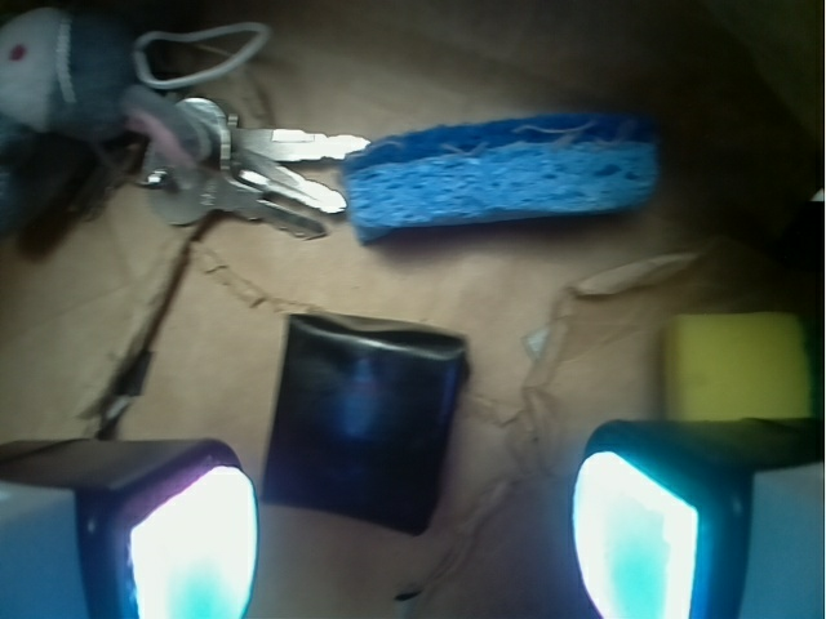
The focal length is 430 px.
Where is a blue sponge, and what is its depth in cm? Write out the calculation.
Position in the image: (503, 176)
Opposite edges: (343, 192), (658, 152)
Apparent size = sqrt((658 - 343)**2 + (192 - 152)**2) = 318 px
Physical size ~ 6.7 cm
Depth = focal length * physical size / apparent size = 430 * 6.7 / 318 = 9.1 cm
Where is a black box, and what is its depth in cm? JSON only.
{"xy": [365, 422], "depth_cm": 9.2}
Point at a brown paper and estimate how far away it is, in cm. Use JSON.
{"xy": [516, 324], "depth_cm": 11.2}
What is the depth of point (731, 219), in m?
0.101
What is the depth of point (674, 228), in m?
0.106
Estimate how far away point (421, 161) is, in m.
0.089
